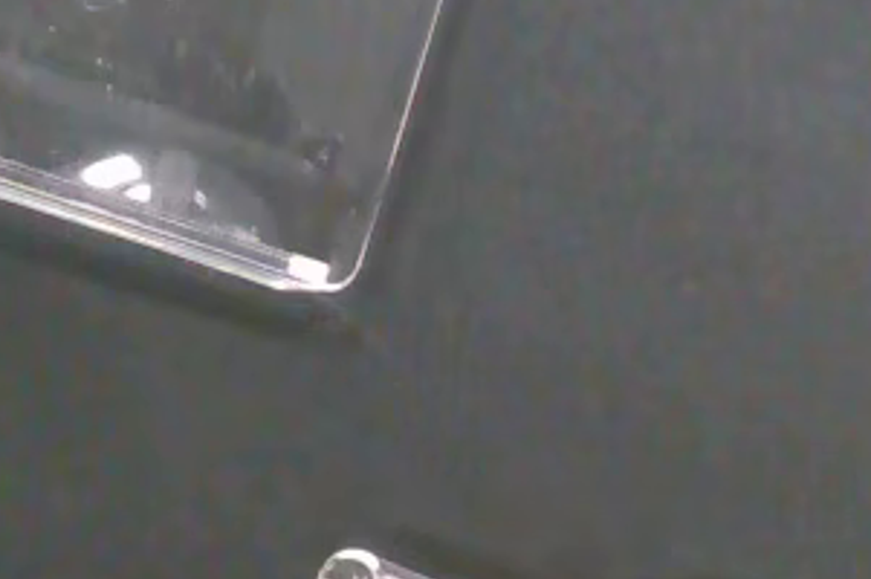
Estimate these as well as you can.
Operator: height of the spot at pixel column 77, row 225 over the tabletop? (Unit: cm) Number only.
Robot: 0.0
